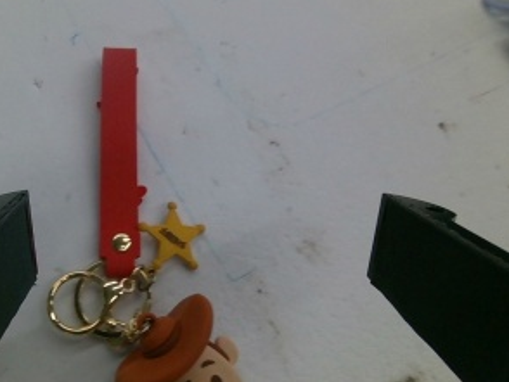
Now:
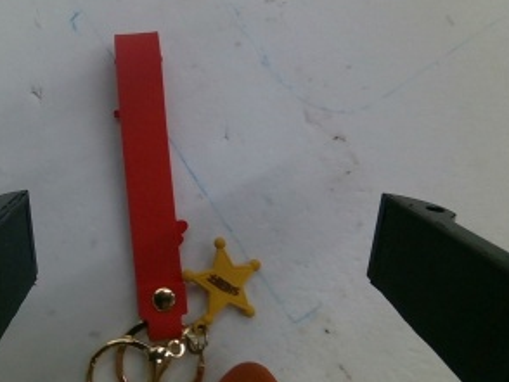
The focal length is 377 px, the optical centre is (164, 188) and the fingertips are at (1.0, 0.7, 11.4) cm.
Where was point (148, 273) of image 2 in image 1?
[110, 222]
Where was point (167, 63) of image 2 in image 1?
[142, 74]
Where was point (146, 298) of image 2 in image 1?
[106, 240]
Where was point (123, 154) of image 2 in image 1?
[100, 130]
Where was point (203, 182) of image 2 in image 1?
[163, 162]
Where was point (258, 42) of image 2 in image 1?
[214, 70]
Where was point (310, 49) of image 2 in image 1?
[254, 79]
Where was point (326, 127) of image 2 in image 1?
[264, 134]
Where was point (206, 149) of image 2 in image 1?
[168, 139]
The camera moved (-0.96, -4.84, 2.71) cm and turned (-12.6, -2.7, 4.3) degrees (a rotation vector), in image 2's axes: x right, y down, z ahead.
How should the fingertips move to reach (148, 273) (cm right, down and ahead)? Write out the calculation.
Same point in image 1: (110, 222)
Lens distortion: small
Without the rotation = (110, 222) rotated by (12.6, 2.7, -4.3) degrees = (127, 142)
Disparity in y = 142 − 273 = -131 px
Pixels from centre = 142 − 188 = -46 px
Depth = (focal length × move down − pixels from centre × move ahead) ÷ disparity = (377 × (-4.84) − (-46) × 2.71) ÷ (-131) = (-1824.68 − (-124.66)) ÷ (-131) = -1700.02 ÷ (-131) = 13.0 cm
Right of the camera = (x − centre x) × depth ÷ focal length = (148 − 164) × 13.0 ÷ 377 = -0.6 cm
Down from the camera = (y − centre y) × depth ÷ focal length = (273 − 188) × 13.0 ÷ 377 = 2.9 cm
From the fingertips = (right, down, depth) − fingertips = (-0.6, 2.9, 13.0) − (1.0, 0.7, 11.4) = (-1.6, 2.2, 1.6) cm
Between the fingers? no
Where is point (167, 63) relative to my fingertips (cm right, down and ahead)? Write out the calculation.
Same point in image 1: (142, 74)
Lens distortion: small
Without the rotation = (142, 74) rotated by (12.6, 2.7, -4.3) degrees = (146, -23)
Disparity in y = -23 − 63 = -86 px
Pixels from centre = -23 − 188 = -211 px
Depth = (focal length × move down − pixels from centre × move ahead) ÷ disparity = (377 × (-4.84) − (-211) × 2.71) ÷ (-86) = (-1824.68 − (-571.81)) ÷ (-86) = -1252.87 ÷ (-86) = 14.6 cm
Right of the camera = (x − centre x) × depth ÷ focal length = (167 − 164) × 14.6 ÷ 377 = 0.1 cm
Down from the camera = (y − centre y) × depth ÷ focal length = (63 − 188) × 14.6 ÷ 377 = -4.8 cm
From the fingertips = (right, down, depth) − fingertips = (0.1, -4.8, 14.6) − (1.0, 0.7, 11.4) = (-0.9, -5.5, 3.2) cm
Between the fingers? no
